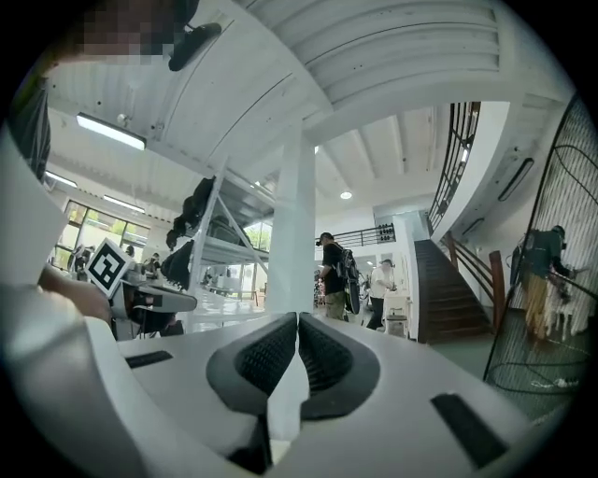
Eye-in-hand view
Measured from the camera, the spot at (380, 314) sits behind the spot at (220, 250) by 1509 mm.
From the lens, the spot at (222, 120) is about 1182 mm away.
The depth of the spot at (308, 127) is 1120 mm.
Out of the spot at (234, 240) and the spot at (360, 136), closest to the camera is the spot at (234, 240).
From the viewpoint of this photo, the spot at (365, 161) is 4815 mm away.
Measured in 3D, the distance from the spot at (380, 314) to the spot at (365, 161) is 5312 mm.
